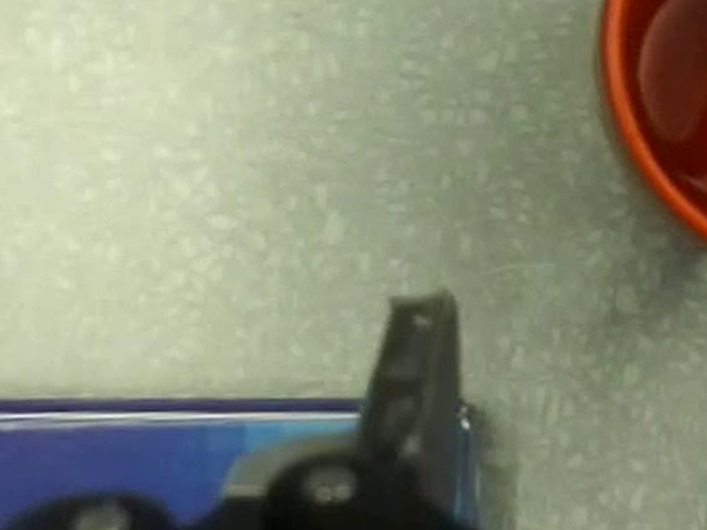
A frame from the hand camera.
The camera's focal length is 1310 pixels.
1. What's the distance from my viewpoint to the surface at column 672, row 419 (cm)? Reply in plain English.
The surface at column 672, row 419 is at a depth of 32.6 centimetres.
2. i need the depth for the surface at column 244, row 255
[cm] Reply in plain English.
The distance between the lens and the surface at column 244, row 255 is 33.6 centimetres.
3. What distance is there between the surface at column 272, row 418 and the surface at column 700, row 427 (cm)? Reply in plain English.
A string stretched from the surface at column 272, row 418 to the surface at column 700, row 427 would measure 10.7 centimetres.
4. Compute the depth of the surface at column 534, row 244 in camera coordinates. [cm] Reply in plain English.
The distance between the lens and the surface at column 534, row 244 is 32.8 centimetres.
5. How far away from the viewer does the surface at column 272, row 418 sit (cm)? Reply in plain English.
The image puts the surface at column 272, row 418 at a depth of 30.5 centimetres.
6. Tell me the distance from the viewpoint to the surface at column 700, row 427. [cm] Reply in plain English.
The scene depth at the surface at column 700, row 427 is 32.6 centimetres.
